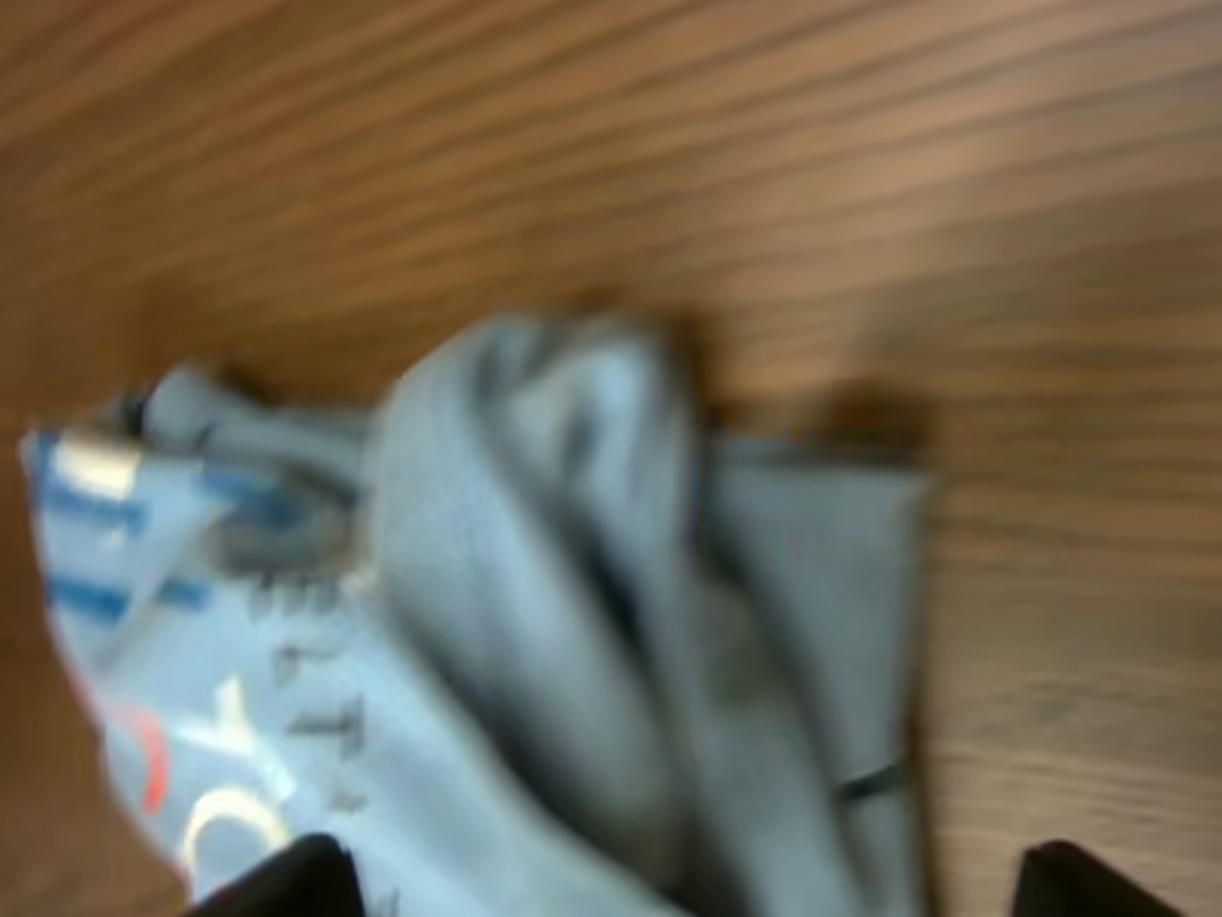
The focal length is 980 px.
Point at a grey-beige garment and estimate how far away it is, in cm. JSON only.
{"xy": [482, 627], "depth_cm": 16.4}
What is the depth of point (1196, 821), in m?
0.200
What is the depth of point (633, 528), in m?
0.172
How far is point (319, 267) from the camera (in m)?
0.232
